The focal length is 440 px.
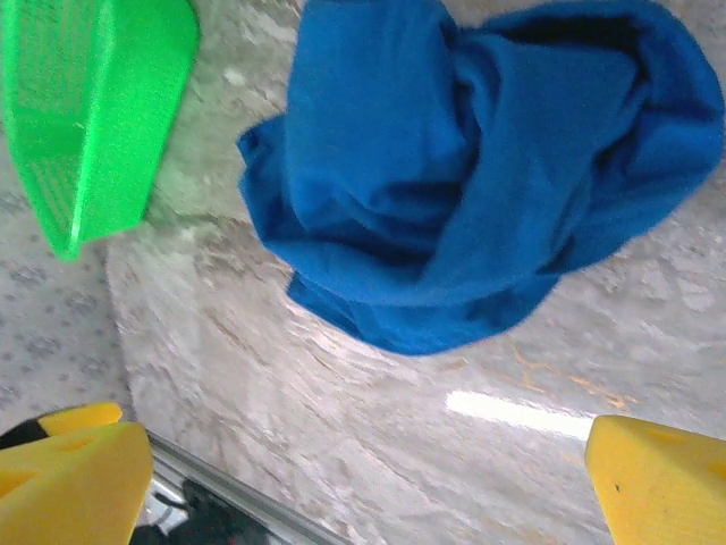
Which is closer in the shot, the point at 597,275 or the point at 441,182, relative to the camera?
the point at 441,182

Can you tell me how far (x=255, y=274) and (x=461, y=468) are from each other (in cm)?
25.8

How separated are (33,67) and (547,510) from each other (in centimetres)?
72.7

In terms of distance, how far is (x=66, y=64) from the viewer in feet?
1.887

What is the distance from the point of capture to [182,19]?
409 millimetres

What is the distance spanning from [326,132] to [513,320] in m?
0.155

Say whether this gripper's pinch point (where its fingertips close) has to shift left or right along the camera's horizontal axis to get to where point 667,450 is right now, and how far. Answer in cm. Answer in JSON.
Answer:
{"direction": "right", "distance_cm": 5.0}

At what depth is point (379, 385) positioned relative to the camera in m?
0.357

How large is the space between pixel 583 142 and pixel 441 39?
2.42 inches

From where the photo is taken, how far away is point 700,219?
0.661 feet

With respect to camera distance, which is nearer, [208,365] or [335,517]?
[335,517]

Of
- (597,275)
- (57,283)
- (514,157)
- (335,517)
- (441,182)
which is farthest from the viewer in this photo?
(57,283)

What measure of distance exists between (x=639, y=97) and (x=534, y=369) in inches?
6.44

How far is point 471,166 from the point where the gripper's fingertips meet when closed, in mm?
117

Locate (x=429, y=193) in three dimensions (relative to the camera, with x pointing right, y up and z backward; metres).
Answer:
(0.027, 0.033, -0.185)

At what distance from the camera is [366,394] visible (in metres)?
0.369

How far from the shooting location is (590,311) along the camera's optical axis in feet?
0.790

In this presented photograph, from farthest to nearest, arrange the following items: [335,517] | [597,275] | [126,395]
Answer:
[126,395] → [335,517] → [597,275]

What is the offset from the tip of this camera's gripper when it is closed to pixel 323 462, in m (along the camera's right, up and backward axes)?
(-0.040, -0.147, -0.333)

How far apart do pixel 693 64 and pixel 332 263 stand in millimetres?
159

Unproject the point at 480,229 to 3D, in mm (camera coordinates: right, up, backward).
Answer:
(40, 15, -153)

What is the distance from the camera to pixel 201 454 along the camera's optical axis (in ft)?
2.004

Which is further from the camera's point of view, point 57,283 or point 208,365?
point 57,283

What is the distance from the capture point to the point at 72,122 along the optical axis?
615mm

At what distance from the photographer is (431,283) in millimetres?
165

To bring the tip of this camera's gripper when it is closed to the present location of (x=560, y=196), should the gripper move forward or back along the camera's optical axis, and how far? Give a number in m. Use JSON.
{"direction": "forward", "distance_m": 0.053}

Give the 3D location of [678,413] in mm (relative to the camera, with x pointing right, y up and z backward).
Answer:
(159, -71, -221)
